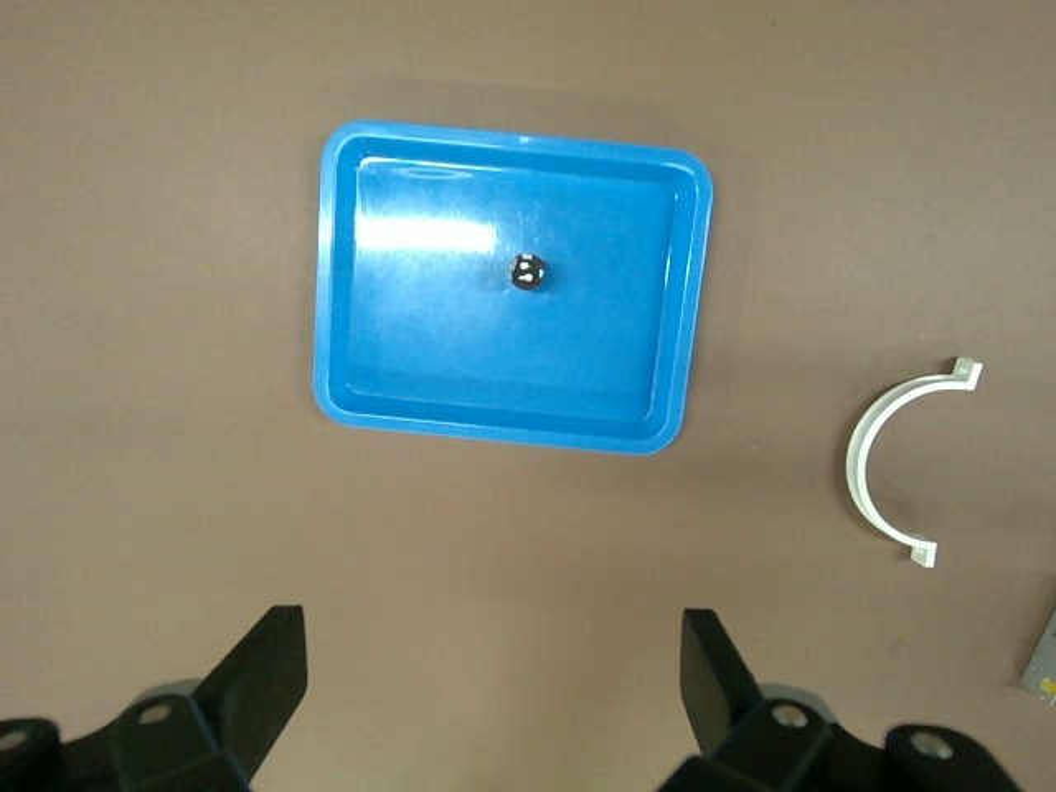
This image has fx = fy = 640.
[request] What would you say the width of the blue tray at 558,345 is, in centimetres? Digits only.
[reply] 33.2
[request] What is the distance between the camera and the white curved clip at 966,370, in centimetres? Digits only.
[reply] 57.2
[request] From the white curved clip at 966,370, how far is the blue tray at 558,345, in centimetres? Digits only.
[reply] 36.9
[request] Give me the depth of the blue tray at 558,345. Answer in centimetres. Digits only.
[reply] 59.1
